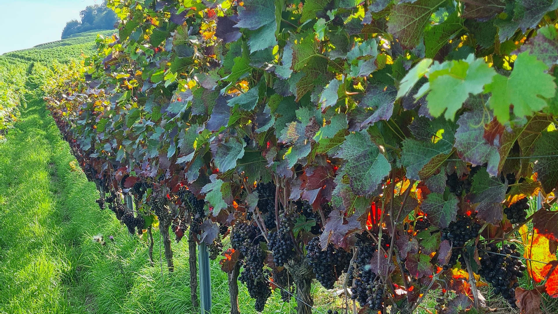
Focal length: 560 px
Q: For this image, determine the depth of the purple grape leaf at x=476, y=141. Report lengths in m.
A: 0.998m
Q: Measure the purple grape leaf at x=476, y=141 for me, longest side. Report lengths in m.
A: 0.121m
